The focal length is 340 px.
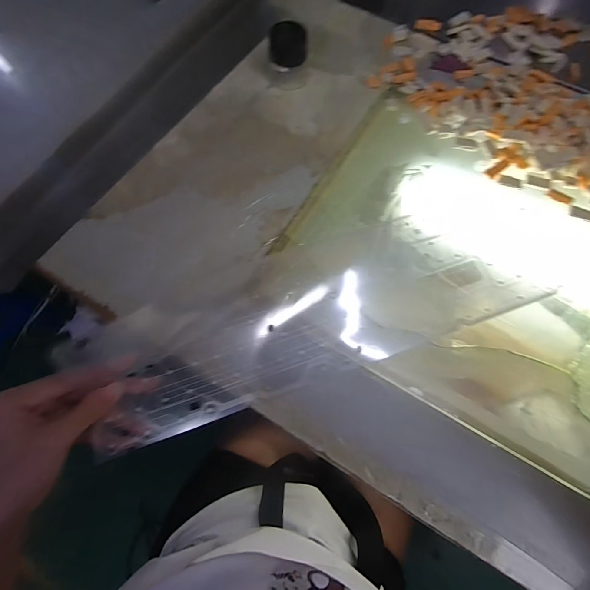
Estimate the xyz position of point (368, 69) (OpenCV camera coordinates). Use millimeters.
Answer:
(85, -261, 395)

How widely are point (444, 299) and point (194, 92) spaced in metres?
0.340

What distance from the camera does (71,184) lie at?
1.000ft

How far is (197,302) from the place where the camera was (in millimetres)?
294

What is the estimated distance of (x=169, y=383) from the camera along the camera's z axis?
0.855 ft

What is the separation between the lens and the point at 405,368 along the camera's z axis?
0.934ft

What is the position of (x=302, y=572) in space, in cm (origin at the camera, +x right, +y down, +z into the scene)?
(0.5, 19.5, 23.9)

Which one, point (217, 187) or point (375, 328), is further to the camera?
point (217, 187)

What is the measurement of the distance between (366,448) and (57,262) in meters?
0.322

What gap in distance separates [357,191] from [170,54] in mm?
223

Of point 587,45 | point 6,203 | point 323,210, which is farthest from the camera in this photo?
point 587,45

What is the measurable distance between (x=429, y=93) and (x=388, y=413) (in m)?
0.338

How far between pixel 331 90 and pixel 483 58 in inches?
7.04

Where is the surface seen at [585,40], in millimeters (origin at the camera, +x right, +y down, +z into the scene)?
(328, -287, 384)

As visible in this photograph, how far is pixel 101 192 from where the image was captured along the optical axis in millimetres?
338

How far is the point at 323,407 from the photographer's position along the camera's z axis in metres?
0.274

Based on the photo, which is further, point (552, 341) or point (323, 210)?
point (552, 341)

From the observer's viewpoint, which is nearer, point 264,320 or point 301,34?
point 264,320

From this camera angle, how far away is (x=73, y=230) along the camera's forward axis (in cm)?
32.7

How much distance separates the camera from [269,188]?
345 millimetres

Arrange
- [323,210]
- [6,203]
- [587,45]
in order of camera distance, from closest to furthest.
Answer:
[6,203] < [323,210] < [587,45]

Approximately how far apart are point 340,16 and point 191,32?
0.645ft

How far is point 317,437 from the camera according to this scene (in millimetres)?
268
